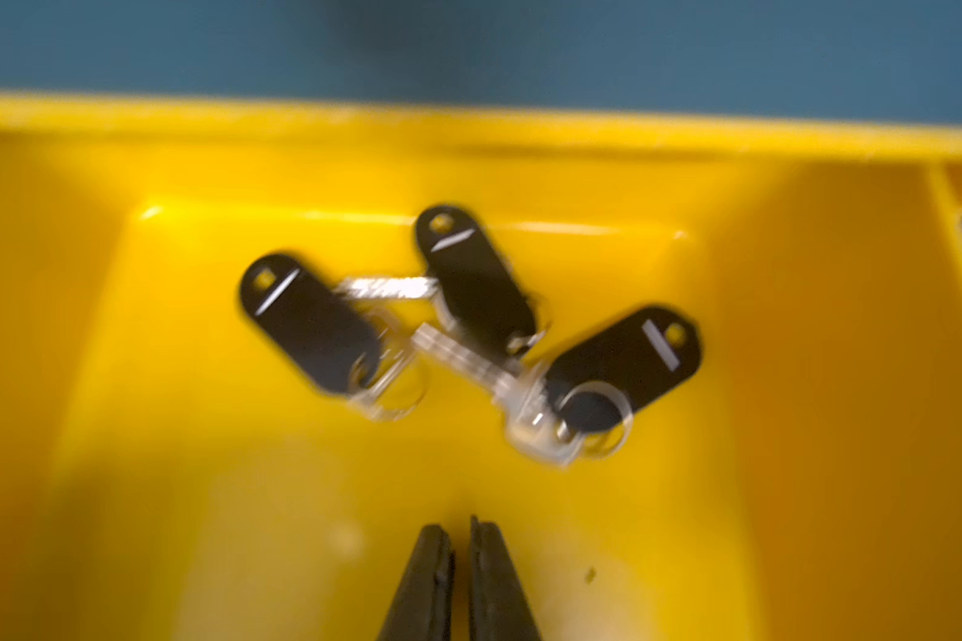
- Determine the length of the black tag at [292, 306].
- My estimate is 4.9 cm.
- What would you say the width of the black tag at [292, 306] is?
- Around 2.0 cm across.
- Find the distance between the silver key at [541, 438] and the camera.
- Around 10.9 cm.
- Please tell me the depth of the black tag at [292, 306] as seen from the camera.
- The depth is 11.8 cm.
